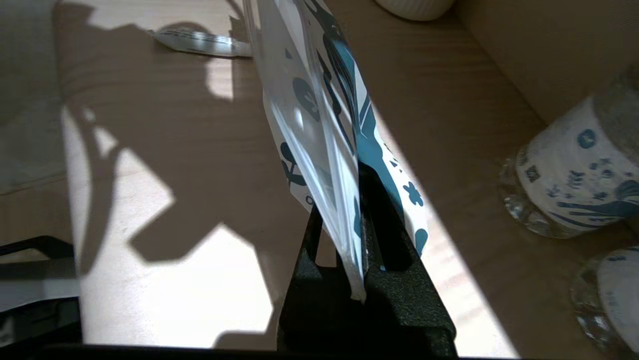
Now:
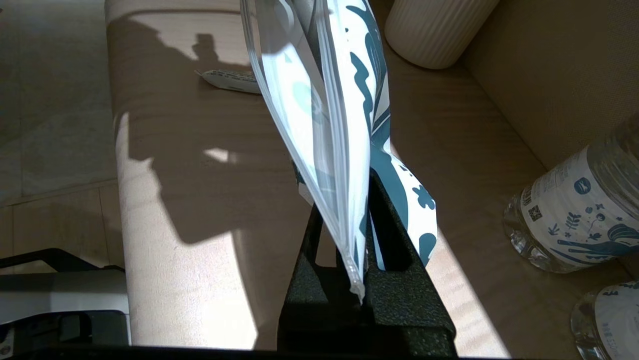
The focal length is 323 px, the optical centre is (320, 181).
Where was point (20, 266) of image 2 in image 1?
[12, 255]
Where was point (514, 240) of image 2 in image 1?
[510, 205]
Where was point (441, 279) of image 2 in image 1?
[429, 251]
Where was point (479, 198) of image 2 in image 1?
[472, 161]
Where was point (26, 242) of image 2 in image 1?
[20, 230]
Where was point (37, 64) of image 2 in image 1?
[14, 46]
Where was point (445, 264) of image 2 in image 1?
[433, 234]
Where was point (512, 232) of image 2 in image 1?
[508, 196]
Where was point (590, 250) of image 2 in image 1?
[594, 212]
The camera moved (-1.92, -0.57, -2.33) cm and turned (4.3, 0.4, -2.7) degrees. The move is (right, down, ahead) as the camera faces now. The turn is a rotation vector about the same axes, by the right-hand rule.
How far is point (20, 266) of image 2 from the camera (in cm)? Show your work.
Match in image 1: (12, 255)
Lens distortion: small
With the camera's turn undone = (12, 255) rotated by (-4.3, -0.4, 2.7) degrees = (-2, 266)
Disparity in x = -2 - 20 = -22 px
Pixels from centre = -2 - 320 = -322 px
Depth = (focal length * move right - pixels from centre * move ahead) / disparity = (323 * (-1.92) - (-322) * (-2.33)) / (-22) = (-620.16 - 750.26) / (-22) = -1370.42 / (-22) = 62.3 cm
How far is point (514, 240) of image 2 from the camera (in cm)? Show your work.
Match in image 1: (510, 205)
Lens distortion: small
With the camera's turn undone = (510, 205) rotated by (-4.3, -0.4, 2.7) degrees = (507, 238)
Disparity in x = 507 - 514 = -7 px, too small to triangulate
Depth: about 24.3 cm
